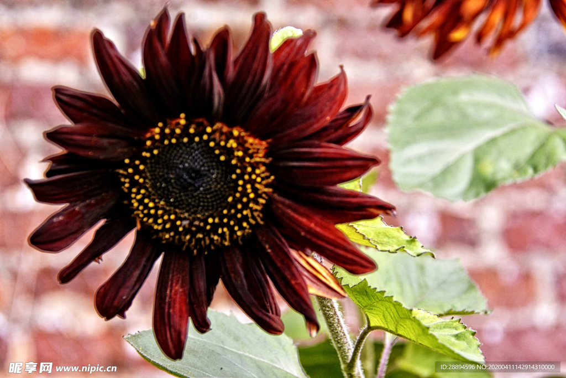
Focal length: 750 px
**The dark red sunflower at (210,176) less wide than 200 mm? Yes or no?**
Yes.

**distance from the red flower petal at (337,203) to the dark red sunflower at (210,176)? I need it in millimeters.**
Approximately 57 mm.

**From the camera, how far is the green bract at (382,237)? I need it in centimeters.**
The camera is 28.7 cm from the green bract at (382,237).

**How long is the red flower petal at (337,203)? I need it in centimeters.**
4.5 cm, roughly.

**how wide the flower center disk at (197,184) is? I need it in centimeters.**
6.1 cm wide.

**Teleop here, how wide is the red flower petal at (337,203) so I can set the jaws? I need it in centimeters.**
Looks like 1.3 cm.

